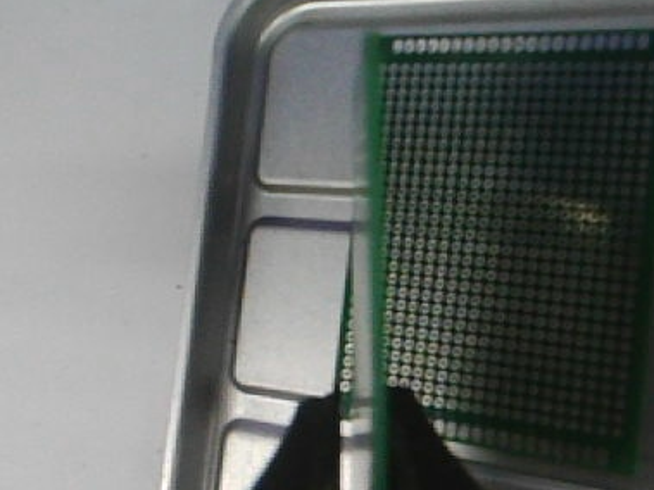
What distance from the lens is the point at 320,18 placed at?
0.189 meters

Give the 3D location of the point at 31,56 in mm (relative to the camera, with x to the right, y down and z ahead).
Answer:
(-79, -51, 228)

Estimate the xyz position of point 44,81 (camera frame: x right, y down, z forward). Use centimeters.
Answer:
(-7.5, -4.3, 22.6)

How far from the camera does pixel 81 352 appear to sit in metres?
0.212

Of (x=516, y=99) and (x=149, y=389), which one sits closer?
(x=516, y=99)

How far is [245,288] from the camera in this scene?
0.626 ft

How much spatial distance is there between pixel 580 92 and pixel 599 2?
1.8cm

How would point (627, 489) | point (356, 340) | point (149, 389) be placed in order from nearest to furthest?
point (627, 489) → point (356, 340) → point (149, 389)

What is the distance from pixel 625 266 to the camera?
0.157 meters

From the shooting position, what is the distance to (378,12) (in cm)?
18.3

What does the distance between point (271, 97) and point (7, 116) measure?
82 mm

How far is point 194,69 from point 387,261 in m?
0.071

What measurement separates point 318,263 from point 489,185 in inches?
1.60

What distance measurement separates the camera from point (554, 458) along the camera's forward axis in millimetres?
159

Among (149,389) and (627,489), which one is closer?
(627,489)

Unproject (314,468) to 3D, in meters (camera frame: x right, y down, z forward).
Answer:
(-0.001, 0.024, 0.092)

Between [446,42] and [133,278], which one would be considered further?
[133,278]

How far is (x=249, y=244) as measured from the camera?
7.54 inches

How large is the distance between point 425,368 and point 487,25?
7.1 cm

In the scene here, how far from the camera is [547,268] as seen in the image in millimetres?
163

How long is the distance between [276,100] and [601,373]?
9.1 centimetres

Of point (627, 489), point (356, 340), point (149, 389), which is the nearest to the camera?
point (627, 489)

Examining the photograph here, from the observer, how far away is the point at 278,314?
187 mm
